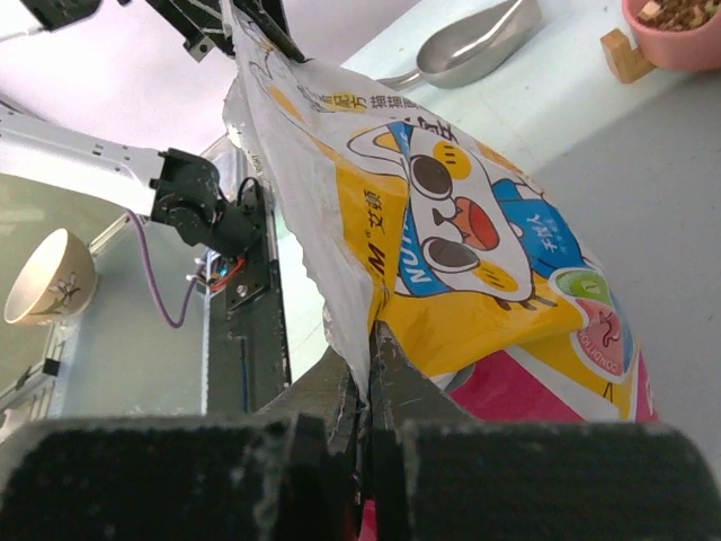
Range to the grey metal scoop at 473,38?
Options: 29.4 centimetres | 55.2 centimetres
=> 55.2 centimetres
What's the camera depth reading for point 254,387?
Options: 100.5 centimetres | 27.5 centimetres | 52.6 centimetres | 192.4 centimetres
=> 52.6 centimetres
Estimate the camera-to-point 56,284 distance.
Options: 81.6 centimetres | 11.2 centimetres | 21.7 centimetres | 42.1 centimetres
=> 81.6 centimetres
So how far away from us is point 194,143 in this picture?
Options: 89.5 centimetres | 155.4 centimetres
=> 89.5 centimetres
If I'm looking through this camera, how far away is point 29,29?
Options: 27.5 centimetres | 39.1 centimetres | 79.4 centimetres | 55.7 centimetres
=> 39.1 centimetres
